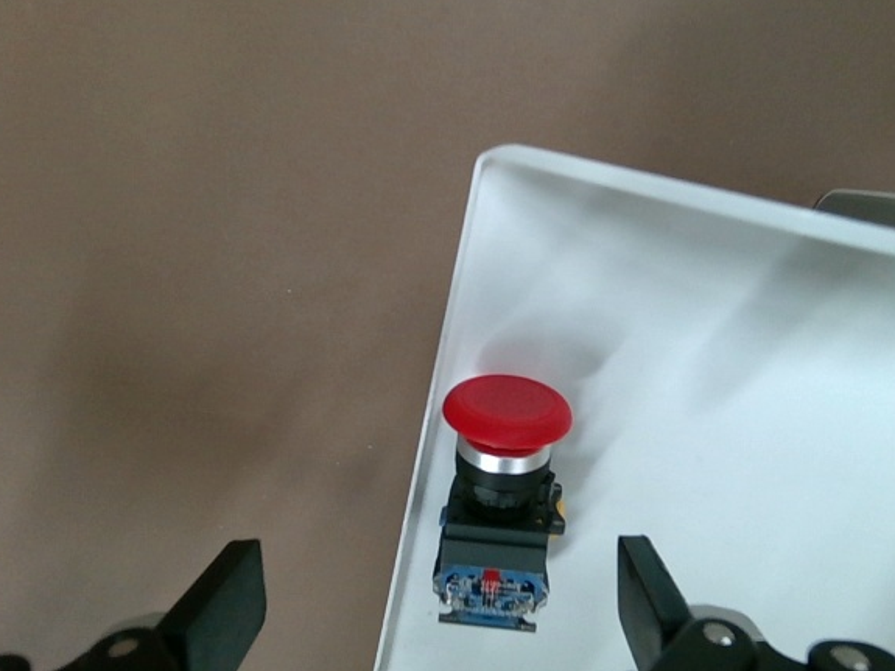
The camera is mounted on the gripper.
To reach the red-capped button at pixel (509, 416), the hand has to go right.
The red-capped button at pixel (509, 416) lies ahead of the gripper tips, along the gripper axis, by 0.8 in.
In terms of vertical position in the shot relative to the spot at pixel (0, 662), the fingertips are further up.
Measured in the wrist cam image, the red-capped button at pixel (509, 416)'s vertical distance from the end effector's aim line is 1.3 in up.
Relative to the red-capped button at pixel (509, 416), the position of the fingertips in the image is lower.
